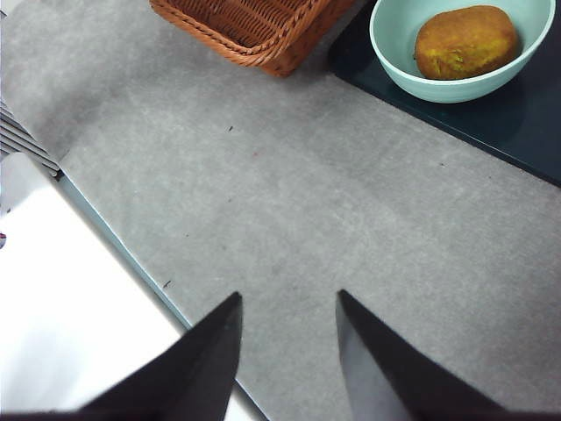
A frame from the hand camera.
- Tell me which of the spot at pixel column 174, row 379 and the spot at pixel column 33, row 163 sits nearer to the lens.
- The spot at pixel column 174, row 379.
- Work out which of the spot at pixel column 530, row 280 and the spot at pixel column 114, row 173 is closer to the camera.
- The spot at pixel column 530, row 280.
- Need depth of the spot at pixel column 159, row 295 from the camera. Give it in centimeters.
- Roughly 35 centimetres.
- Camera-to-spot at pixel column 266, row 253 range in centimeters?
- Roughly 33 centimetres.
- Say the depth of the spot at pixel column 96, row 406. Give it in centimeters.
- Roughly 7 centimetres.
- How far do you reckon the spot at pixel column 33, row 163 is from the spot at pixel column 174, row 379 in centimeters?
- Roughly 48 centimetres.
